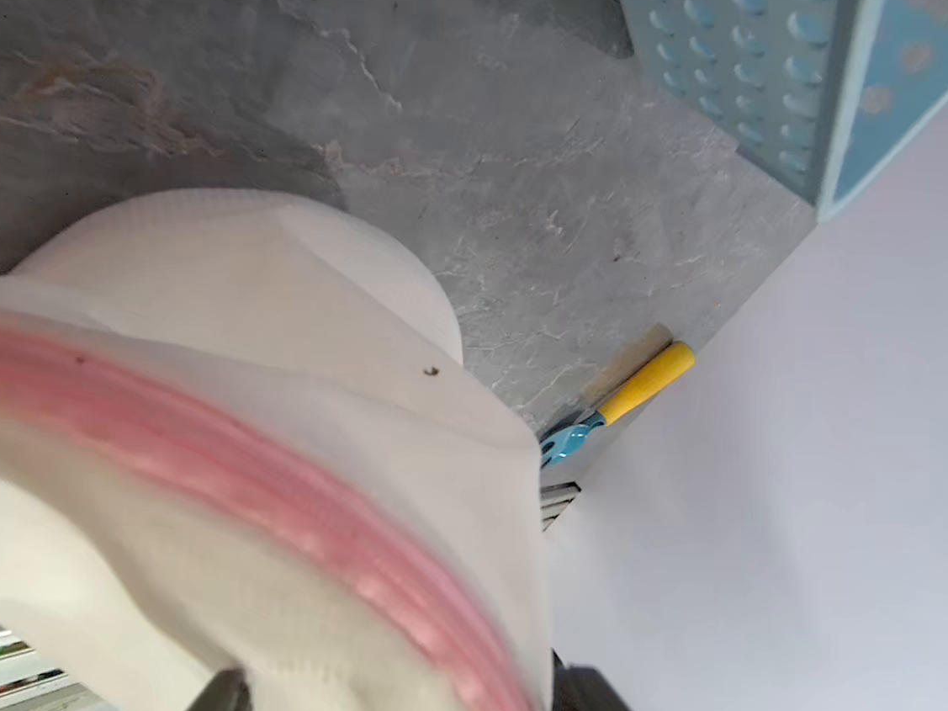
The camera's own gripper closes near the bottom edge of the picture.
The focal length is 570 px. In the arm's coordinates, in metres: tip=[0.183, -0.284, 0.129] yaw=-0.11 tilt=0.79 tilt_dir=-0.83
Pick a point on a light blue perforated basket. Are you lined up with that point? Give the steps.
Light blue perforated basket: at (781, 32)
Spot straight below the gripper: (398, 699)
Offset right in the image ≈ 0.140 m
Offset up in the image ≈ 0.046 m
Image right, in the arm's axes = (cos(yaw), sin(yaw)) = (cos(-0.11), sin(-0.11)) = (0.994, -0.110)
Image up, in the arm's axes = (-sin(yaw), cos(yaw)) = (0.110, 0.994)
Move = offset right × image right + offset up × image up = 0.140 × (0.994, -0.110) + 0.046 × (0.110, 0.994) = (0.144, 0.030) m
Goal = tip + move = (0.183, -0.284) + (0.144, 0.030) = (0.327, -0.254) m
Length of the move = √(0.144² + 0.030²) = 0.147 m
Lined up (within 0.02 m)? 0.147 ≥ 0.02, so no
